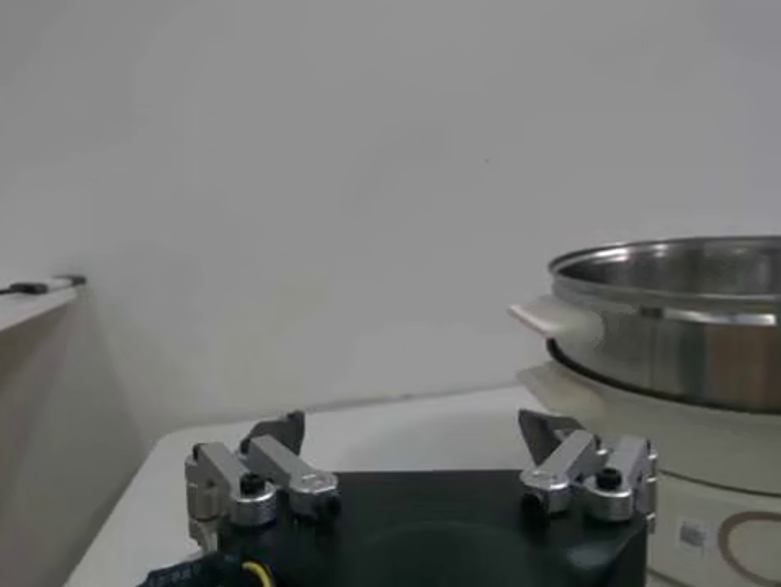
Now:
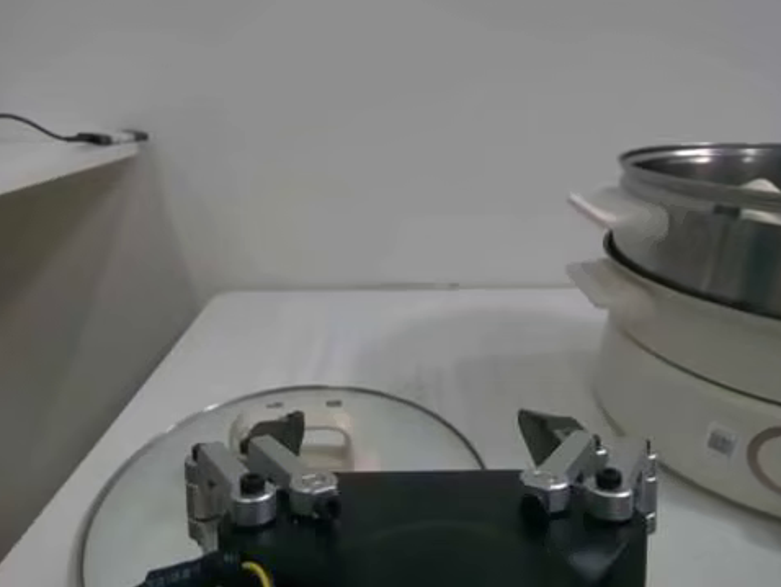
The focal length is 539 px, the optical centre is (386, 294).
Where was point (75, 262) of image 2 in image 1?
[8, 416]
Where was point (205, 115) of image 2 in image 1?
[145, 254]
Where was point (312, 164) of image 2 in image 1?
[257, 292]
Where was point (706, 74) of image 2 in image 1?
[609, 180]
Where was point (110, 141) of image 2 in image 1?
[46, 289]
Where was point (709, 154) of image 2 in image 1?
[626, 252]
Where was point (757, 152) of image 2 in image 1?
[667, 248]
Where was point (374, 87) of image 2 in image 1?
[312, 215]
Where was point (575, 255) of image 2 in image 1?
[522, 361]
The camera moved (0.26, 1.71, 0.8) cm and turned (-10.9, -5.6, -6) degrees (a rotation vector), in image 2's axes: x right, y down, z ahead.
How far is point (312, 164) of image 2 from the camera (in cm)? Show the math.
Same point in image 1: (257, 292)
Lens distortion: small
With the camera's turn undone = (257, 292) rotated by (10.9, 5.6, 6) degrees = (316, 178)
Parallax in y = 178 - 164 = 14 px
Pixels from centre = 178 - 294 = -116 px
Depth = (focal length * move down - pixels from centre * move ahead) / parallax = (539 * 1.71 - (-116) * 0.8) / 14 = (921.69 - (-92.8)) / 14 = 1014.49 / 14 = 72.5 cm
